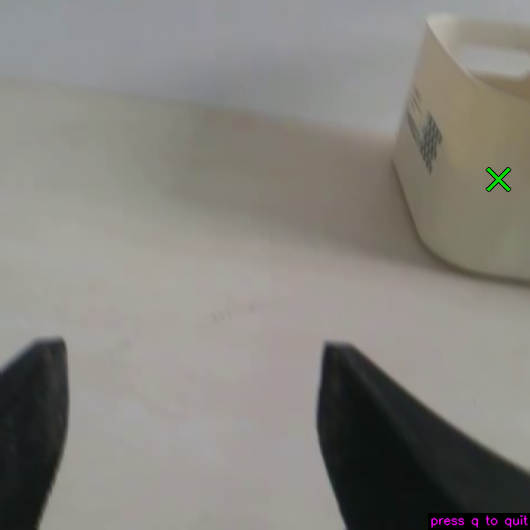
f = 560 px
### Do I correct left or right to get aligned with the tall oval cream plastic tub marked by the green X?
right

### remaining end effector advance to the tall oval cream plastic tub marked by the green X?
about 278 millimeters

